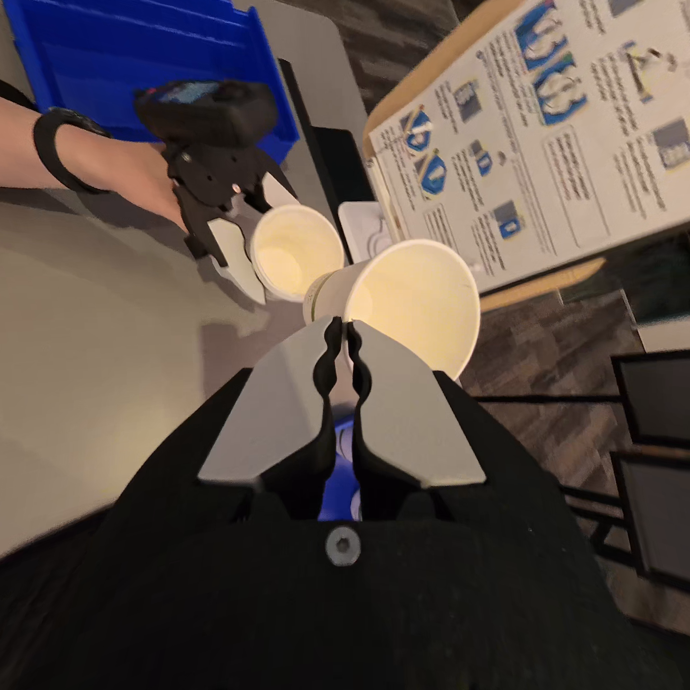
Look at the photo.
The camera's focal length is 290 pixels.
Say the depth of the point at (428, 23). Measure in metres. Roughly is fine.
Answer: About 2.20 m
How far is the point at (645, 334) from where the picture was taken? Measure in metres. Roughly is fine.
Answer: About 2.94 m
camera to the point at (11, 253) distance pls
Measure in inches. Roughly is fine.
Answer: About 13 in
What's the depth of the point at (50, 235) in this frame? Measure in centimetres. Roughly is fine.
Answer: About 35 cm
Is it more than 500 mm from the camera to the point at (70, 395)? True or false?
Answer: False
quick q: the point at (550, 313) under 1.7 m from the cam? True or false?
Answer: False
